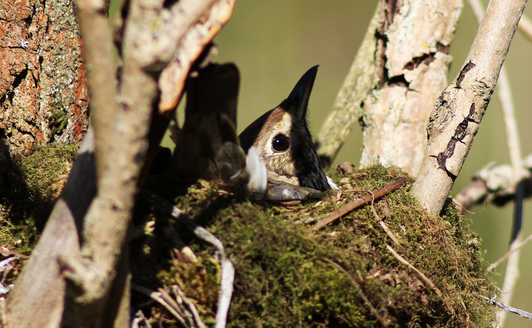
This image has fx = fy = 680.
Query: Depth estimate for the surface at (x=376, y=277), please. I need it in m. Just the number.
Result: 0.222
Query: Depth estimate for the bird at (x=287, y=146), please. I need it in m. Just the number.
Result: 0.317
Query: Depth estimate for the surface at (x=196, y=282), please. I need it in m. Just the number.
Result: 0.210
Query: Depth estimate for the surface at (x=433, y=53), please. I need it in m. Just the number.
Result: 0.298
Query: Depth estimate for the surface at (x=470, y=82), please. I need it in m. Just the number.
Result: 0.226
